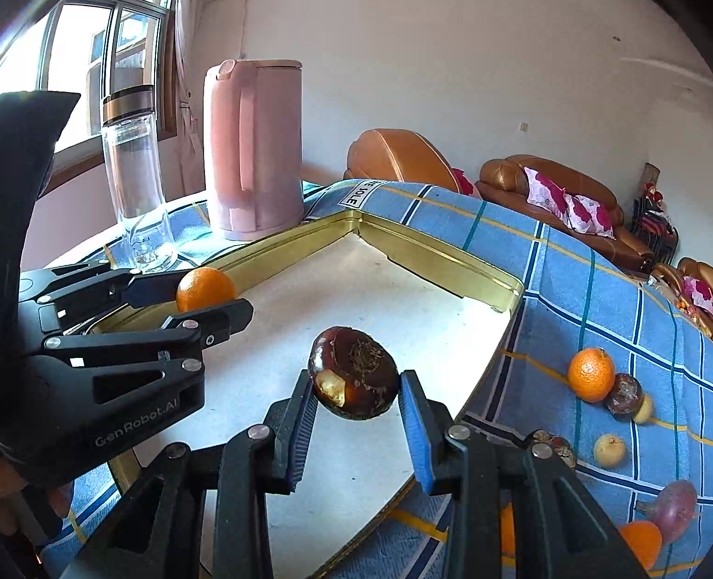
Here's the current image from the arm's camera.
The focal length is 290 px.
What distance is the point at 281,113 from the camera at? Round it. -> 0.3m
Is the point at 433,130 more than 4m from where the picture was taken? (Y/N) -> N
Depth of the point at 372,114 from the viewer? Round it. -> 2.0m
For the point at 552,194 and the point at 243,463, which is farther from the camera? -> the point at 552,194
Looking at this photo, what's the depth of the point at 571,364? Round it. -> 0.2m
